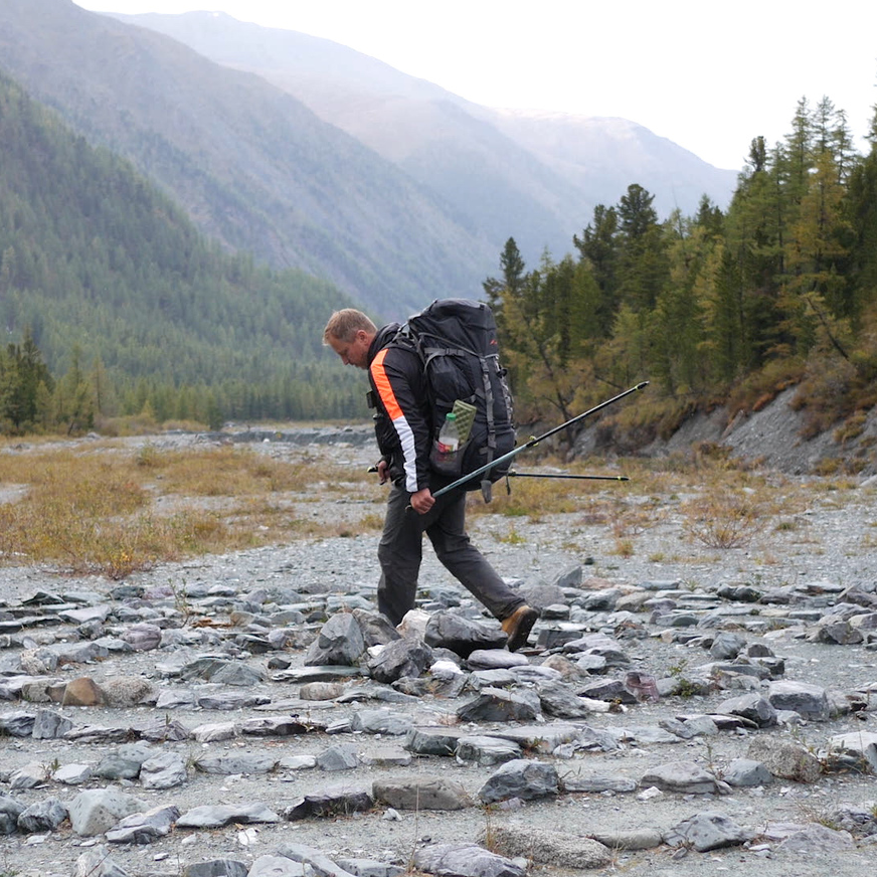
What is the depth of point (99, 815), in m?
6.285
